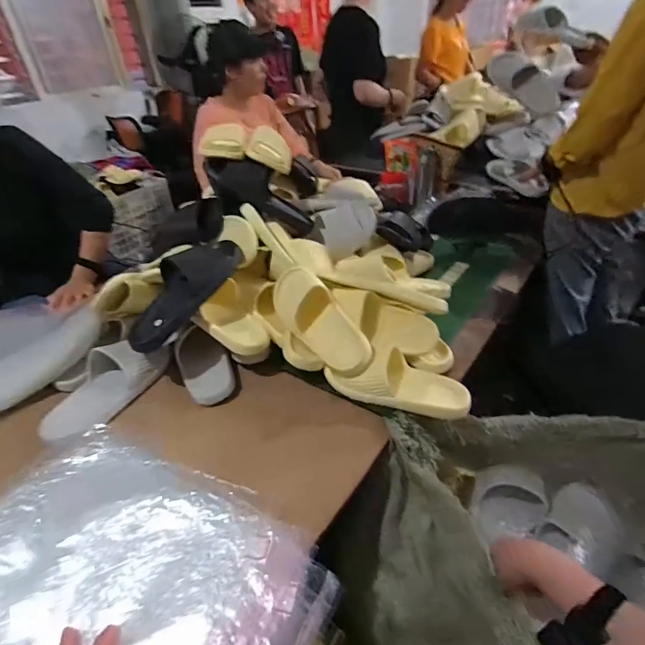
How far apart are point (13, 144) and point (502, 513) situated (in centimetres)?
152.6

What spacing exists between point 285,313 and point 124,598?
503mm

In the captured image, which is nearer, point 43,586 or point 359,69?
point 43,586

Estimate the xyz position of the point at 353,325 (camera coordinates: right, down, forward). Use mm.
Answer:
(56, 5, 725)

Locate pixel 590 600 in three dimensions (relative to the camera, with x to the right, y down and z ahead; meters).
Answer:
(0.301, 0.312, 0.450)

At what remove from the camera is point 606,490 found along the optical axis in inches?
29.91

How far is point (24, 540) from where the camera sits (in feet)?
1.707

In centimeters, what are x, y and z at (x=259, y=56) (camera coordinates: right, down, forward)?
(-25.1, -105.7, 158.9)

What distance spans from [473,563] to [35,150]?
4.867 ft

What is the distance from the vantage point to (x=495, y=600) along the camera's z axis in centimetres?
58.2

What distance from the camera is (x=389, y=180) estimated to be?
65.20 inches

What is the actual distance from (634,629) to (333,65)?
8.494 feet

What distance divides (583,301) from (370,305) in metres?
0.889

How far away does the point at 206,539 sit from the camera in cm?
50.5

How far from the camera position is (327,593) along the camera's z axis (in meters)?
0.485

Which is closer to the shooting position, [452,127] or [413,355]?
[413,355]

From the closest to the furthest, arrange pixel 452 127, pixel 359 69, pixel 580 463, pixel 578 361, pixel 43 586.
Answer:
pixel 43 586, pixel 580 463, pixel 578 361, pixel 452 127, pixel 359 69

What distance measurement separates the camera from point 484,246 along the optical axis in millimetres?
1336

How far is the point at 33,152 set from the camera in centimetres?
116.6

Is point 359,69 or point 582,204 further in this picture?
point 359,69

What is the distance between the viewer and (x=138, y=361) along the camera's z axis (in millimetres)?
780

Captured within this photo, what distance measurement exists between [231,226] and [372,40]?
5.924 ft

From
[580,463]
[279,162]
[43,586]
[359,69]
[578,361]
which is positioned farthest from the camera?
[359,69]
